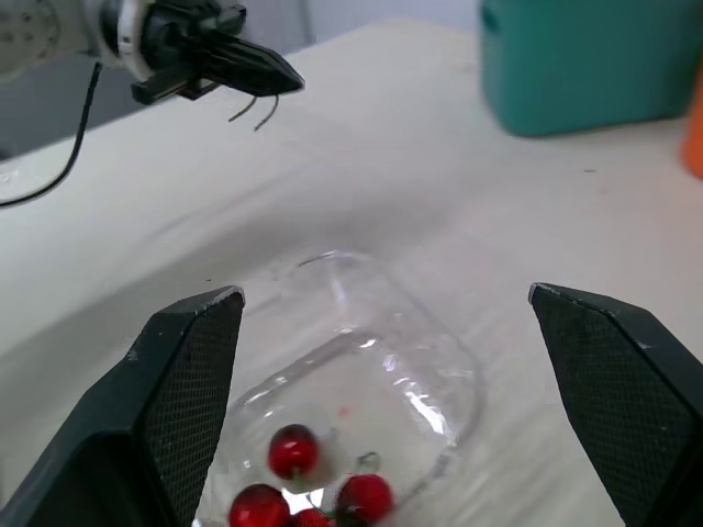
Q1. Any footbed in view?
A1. no

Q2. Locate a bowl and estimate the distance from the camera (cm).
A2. (x=364, y=362), 31.0 cm

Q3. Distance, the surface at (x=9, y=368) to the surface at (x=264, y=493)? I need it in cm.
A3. 27.8 cm

